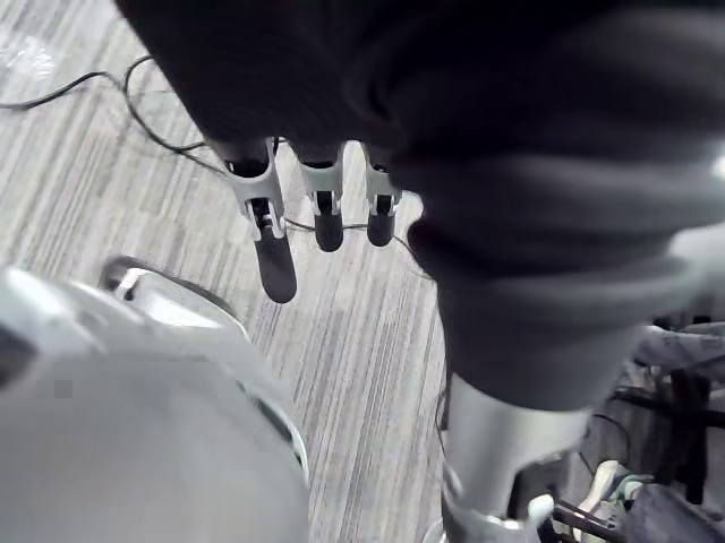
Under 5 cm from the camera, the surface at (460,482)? No.
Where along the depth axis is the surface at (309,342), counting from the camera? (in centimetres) 56.4 cm from the camera.
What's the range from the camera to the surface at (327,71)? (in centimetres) Roughly 6.1 cm.
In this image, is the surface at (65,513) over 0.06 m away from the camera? Yes.
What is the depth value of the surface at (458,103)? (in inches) The surface at (458,103) sits about 1.9 in away.
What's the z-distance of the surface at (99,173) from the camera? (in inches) Estimated at 17.5 in.
